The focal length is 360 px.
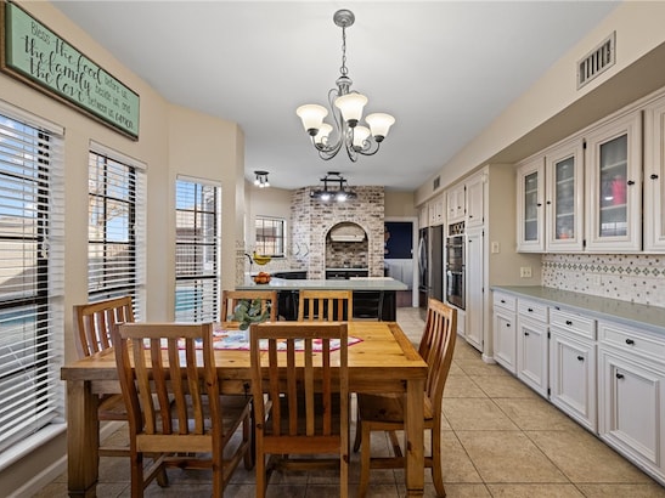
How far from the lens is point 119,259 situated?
2.80 metres

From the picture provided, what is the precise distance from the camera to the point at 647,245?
220cm

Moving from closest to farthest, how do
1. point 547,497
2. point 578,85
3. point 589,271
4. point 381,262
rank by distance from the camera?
point 547,497 < point 578,85 < point 589,271 < point 381,262

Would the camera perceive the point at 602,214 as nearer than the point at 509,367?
Yes

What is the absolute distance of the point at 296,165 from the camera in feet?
18.4

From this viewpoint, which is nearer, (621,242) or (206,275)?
(621,242)

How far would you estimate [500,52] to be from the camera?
2329 millimetres

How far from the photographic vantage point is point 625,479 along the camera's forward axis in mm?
1965

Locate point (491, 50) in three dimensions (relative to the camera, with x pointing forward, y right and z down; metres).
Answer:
(2.30, 1.04, -1.29)

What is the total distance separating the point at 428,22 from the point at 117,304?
251 cm

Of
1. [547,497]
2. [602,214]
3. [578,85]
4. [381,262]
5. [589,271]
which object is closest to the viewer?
[547,497]

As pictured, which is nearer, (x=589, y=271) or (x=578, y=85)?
(x=578, y=85)

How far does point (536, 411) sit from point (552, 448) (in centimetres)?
56

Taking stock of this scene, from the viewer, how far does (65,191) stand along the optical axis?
2.18 meters

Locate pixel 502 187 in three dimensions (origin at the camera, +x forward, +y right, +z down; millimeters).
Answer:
(3940, 1901, -684)

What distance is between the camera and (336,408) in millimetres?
2040

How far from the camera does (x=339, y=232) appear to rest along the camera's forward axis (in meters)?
7.53

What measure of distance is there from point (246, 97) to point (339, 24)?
1347mm

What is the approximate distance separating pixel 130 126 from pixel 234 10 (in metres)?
1.31

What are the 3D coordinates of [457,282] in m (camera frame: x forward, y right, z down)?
(5.01, 1.77, 0.47)

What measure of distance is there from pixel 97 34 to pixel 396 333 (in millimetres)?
2665

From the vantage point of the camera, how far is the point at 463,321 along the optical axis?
15.8 ft

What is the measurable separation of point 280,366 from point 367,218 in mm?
5769
